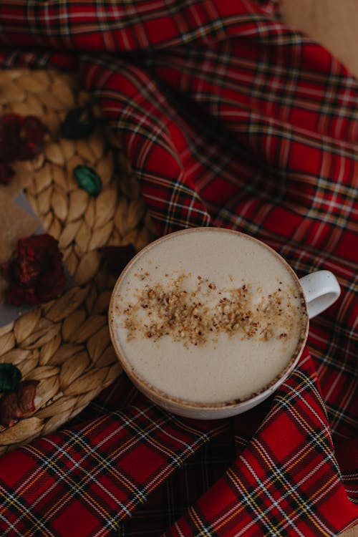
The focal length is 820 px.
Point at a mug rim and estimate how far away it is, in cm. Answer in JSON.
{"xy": [194, 404], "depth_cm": 40.9}
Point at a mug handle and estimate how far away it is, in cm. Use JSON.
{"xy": [319, 291], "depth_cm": 44.0}
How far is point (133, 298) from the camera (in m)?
0.438
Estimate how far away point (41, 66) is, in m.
0.557
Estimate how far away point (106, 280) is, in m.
0.501
